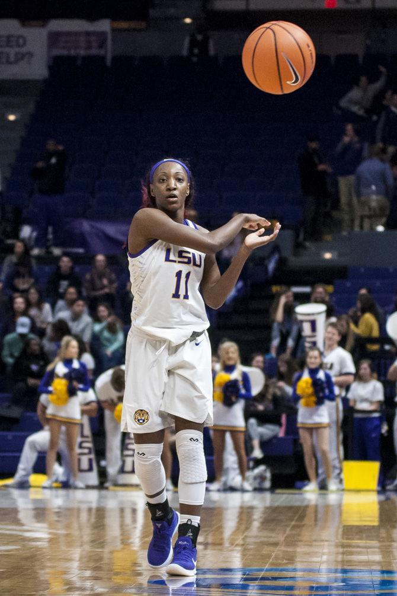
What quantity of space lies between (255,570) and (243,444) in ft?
21.4

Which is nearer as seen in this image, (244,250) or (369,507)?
(244,250)

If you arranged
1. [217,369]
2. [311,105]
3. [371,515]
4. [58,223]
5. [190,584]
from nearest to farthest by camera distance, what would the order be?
[190,584], [371,515], [217,369], [58,223], [311,105]

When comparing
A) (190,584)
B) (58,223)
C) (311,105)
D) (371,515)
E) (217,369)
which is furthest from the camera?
(311,105)

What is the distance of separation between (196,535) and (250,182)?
14091 millimetres

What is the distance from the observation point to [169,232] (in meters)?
4.59

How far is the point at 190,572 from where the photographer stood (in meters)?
4.32

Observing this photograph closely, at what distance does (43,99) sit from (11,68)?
37.1 inches

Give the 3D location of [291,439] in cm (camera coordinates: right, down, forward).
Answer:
(113, 172, 1189)

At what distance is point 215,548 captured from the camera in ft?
17.4

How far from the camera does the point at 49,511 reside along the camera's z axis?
7539mm

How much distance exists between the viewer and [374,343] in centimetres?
1203

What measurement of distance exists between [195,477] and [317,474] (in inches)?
300

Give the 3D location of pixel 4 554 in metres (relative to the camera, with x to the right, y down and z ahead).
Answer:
(-0.98, 1.29, 4.91)

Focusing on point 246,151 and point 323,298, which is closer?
point 323,298

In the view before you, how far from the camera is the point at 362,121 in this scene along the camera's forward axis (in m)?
18.9

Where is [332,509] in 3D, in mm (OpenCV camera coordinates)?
(1128, 1780, 8211)

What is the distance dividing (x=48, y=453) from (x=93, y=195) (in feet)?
27.3

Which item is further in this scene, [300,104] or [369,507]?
[300,104]

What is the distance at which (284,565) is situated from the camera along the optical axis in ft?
15.3

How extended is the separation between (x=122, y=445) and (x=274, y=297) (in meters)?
4.53

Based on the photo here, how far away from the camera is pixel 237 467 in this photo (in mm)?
11203

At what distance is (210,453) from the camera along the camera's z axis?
12328mm
